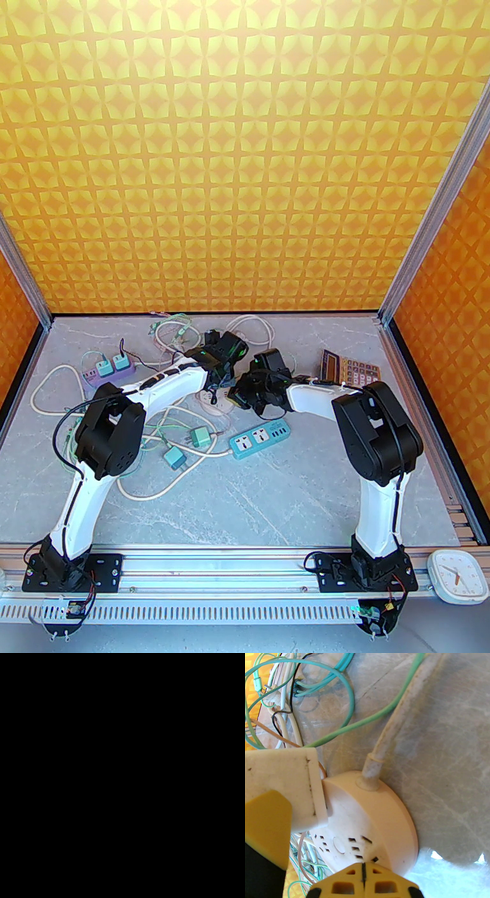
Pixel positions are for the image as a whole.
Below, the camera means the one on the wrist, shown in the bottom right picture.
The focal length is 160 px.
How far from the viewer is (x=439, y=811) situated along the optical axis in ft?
0.260

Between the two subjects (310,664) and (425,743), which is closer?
(425,743)

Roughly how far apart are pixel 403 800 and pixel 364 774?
2.9 centimetres

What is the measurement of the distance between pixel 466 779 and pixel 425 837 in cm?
4.4

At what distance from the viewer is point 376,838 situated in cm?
7.8

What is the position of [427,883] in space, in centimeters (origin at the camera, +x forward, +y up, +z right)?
(9.0, -7.8, 4.5)

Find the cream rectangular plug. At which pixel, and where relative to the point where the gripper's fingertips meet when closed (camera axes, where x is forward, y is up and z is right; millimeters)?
(276,777), offset (-8, 53, -50)

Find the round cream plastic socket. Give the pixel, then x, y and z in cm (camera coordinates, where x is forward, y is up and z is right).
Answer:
(373, 815), at (8.0, -2.0, 0.3)

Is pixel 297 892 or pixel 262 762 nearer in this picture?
pixel 262 762

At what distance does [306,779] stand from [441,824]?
0.082 metres

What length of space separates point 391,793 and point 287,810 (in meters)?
0.060

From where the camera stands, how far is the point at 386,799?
89 millimetres

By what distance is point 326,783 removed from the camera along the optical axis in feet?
0.317

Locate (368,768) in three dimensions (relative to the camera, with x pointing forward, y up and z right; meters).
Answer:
(0.085, 0.004, 0.001)

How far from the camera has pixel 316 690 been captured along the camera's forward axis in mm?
127

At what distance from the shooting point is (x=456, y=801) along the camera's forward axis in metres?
0.071

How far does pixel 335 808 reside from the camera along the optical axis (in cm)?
9.6

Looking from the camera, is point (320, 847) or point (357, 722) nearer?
point (357, 722)

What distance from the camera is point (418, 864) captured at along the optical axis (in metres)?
0.095
